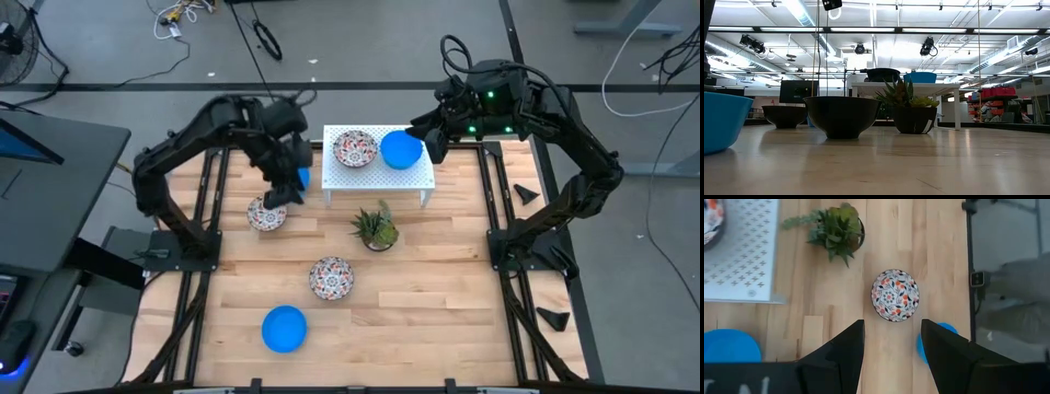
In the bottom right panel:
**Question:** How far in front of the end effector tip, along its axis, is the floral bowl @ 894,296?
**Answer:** 33.2 cm.

